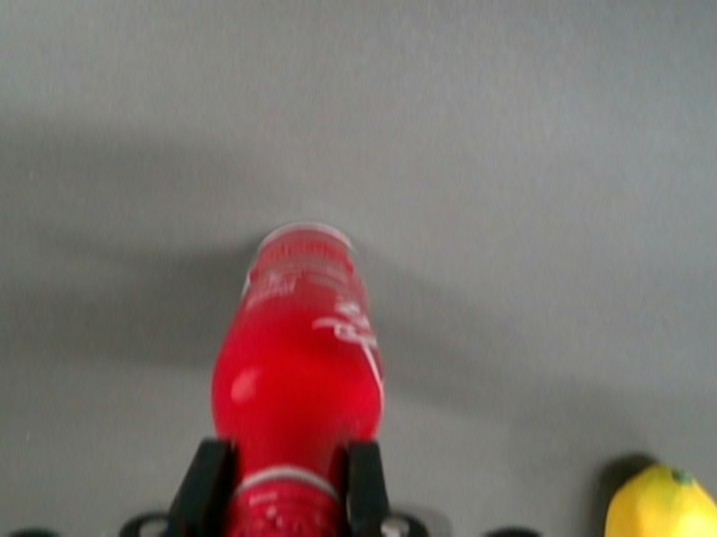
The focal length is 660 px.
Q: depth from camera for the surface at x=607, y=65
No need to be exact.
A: 27 cm
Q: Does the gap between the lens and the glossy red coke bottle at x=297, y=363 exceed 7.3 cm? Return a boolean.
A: true
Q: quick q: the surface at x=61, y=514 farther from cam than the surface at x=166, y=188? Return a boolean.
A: true
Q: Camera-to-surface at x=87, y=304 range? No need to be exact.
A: 29 cm
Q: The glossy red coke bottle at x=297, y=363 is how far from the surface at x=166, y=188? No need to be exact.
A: 14 cm
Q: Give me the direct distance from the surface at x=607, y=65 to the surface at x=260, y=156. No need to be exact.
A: 15 cm
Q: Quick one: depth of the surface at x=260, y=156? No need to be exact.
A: 27 cm
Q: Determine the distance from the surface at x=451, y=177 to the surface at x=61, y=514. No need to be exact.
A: 25 cm
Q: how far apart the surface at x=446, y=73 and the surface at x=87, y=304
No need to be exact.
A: 19 cm
